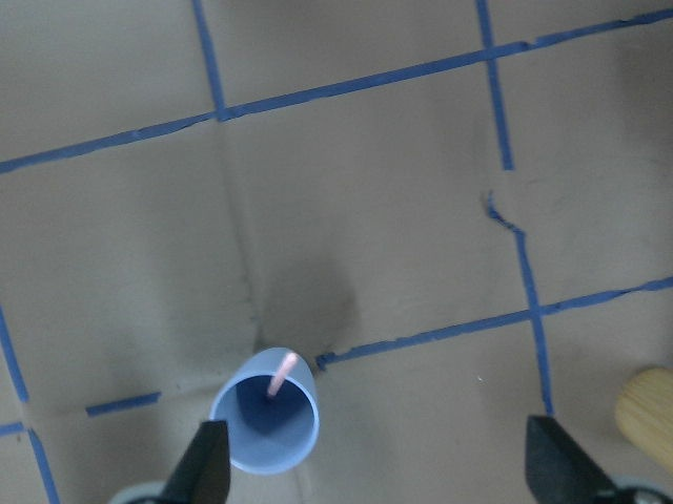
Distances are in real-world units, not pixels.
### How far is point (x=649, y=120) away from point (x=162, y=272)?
~46.0cm

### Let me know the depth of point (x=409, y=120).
~43.1cm

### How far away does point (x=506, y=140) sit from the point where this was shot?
~43.4cm

